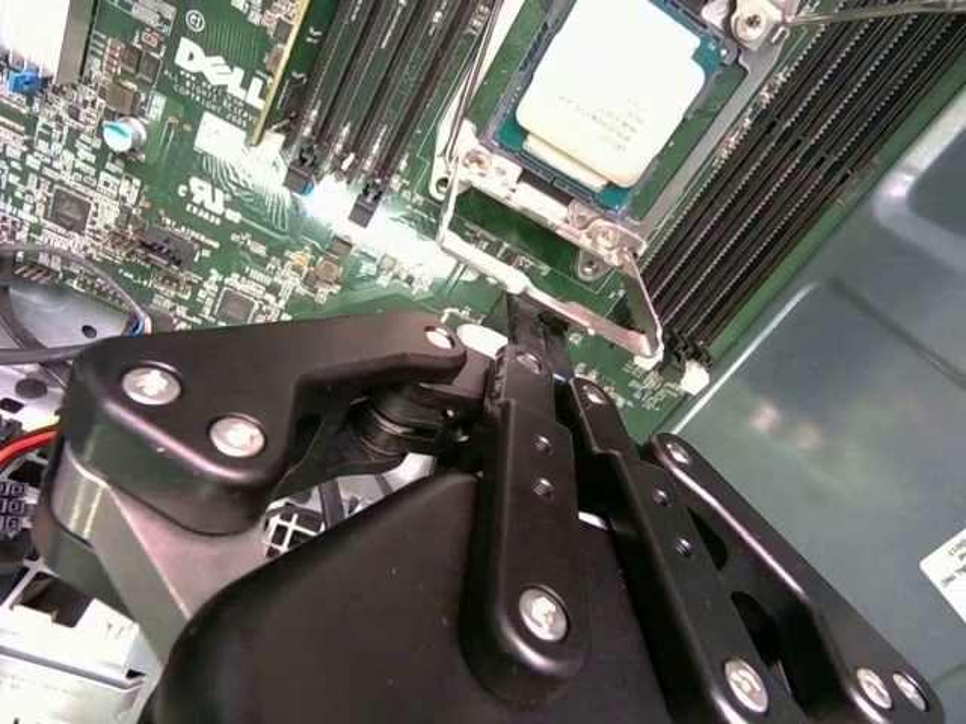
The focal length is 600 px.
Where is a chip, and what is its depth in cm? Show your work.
Location: (68, 210)
Edge pixels: (50, 204), (88, 217)
Size in the image = sqrt((88 - 50)**2 + (217 - 204)**2) = 40 px
Physical size ~ 1.2 cm
Distance = focal length * physical size / size in the image = 600 * 1.2 / 40 = 18.0 cm
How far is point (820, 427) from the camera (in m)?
0.171
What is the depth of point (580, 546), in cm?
7.6
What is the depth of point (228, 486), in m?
0.063
